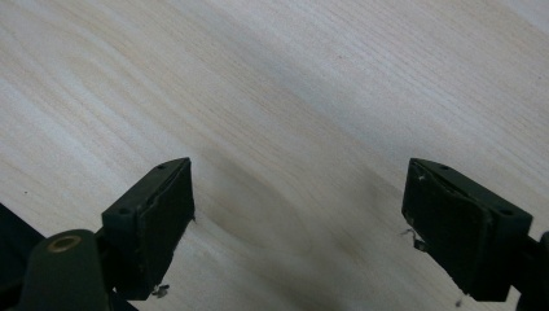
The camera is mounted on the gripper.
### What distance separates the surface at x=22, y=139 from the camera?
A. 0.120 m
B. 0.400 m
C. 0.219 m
A

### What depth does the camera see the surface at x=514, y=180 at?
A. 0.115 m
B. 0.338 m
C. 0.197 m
A

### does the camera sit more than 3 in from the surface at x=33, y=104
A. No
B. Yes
B

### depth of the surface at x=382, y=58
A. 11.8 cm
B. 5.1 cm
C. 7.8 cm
A

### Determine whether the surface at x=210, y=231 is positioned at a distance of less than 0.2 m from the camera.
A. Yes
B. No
A

